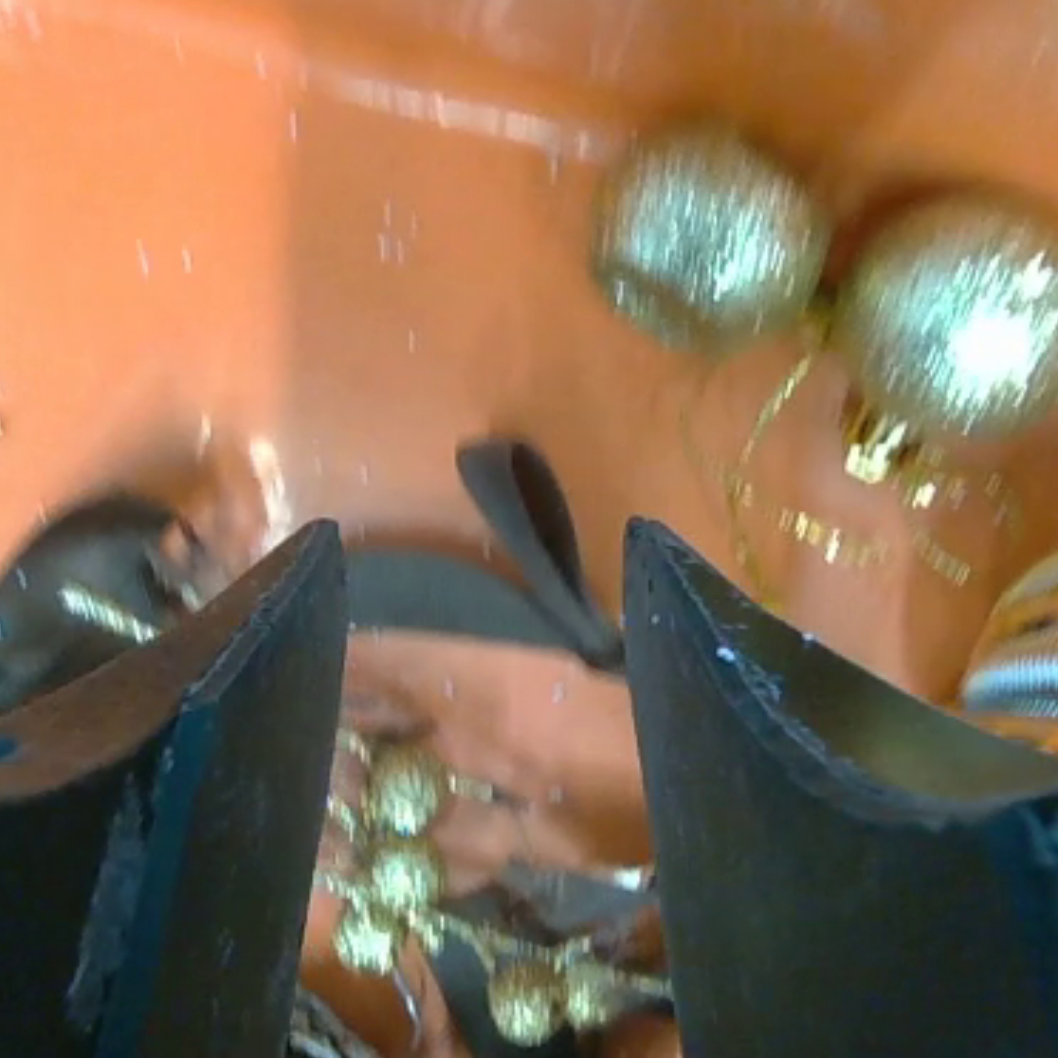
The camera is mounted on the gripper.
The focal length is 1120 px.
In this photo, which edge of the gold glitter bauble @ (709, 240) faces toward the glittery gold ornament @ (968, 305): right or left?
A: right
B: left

A

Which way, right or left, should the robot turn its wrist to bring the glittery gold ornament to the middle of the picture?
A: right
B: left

A

